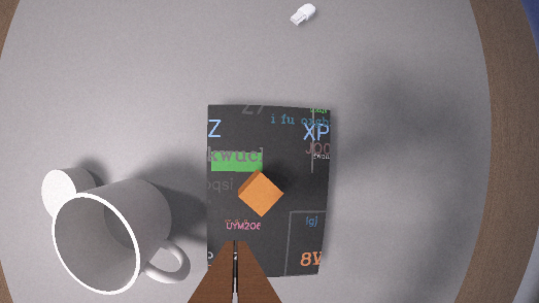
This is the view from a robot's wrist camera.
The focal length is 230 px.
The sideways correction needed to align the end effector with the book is 4.8 cm to the right.
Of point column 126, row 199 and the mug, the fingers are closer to point column 126, row 199.
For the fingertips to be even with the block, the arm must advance 5.9 cm.
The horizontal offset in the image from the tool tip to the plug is 7.6 cm to the right.
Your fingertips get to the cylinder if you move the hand 18.2 cm to the left, 2.6 cm up and 7.7 cm forward.
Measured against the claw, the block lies right.
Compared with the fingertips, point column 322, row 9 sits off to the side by 10.5 cm to the right.
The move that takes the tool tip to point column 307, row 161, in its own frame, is 6.8 cm to the right, 5.0 cm up and 9.1 cm forward.
